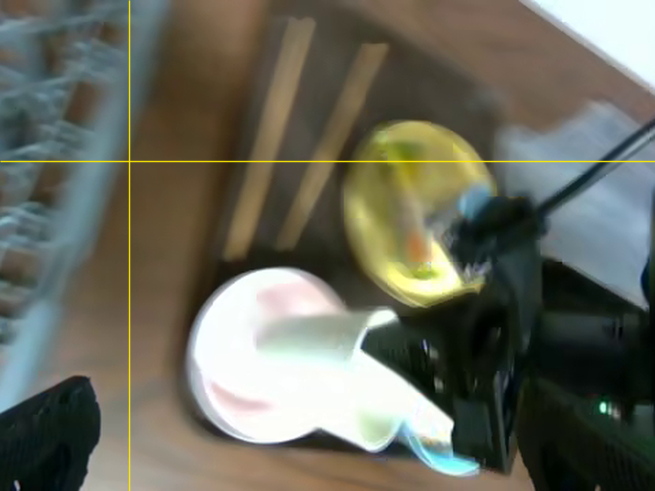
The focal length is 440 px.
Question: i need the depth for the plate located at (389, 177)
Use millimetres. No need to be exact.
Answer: 432

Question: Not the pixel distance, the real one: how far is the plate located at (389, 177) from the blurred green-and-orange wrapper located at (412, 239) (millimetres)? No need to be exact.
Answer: 64

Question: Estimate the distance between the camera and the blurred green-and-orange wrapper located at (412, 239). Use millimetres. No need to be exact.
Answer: 437

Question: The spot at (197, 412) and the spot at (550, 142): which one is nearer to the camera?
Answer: spot at (197, 412)

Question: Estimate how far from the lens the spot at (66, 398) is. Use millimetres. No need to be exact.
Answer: 83

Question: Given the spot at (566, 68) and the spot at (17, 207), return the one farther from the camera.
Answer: spot at (566, 68)

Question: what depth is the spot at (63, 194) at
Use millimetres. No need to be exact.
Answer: 294

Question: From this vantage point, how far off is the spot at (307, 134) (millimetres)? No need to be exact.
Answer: 402

